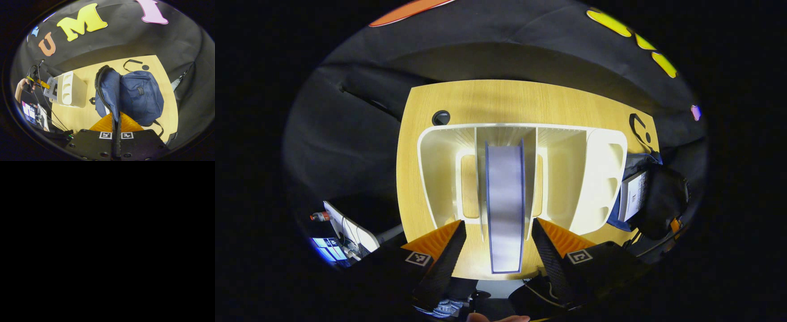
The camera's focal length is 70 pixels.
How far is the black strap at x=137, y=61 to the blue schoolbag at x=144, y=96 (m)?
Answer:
approx. 0.336 metres
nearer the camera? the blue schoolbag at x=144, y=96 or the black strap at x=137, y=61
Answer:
the blue schoolbag
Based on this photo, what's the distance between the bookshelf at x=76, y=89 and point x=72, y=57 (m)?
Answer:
approx. 0.384 metres
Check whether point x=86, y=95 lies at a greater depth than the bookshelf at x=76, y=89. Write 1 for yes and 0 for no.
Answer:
1
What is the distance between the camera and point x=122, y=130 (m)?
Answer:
approx. 0.077 metres
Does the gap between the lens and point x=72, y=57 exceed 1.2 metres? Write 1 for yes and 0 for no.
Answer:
0
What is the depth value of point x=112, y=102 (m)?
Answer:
approx. 0.128 metres
